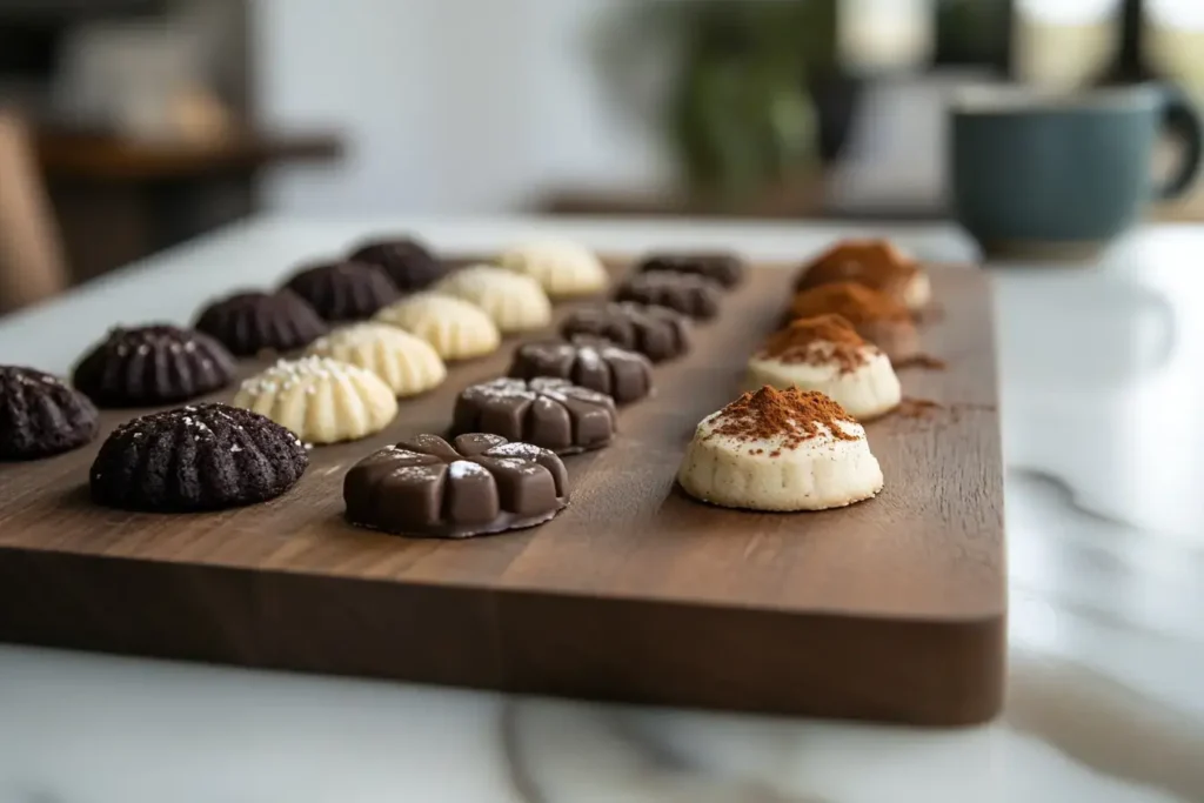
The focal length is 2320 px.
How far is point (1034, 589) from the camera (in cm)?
47.3
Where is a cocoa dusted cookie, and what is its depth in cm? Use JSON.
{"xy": [456, 487], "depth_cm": 45.6}
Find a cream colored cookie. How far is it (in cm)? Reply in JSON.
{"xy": [780, 455], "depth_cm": 47.1}
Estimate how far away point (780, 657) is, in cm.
42.1
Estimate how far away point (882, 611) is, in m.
0.418
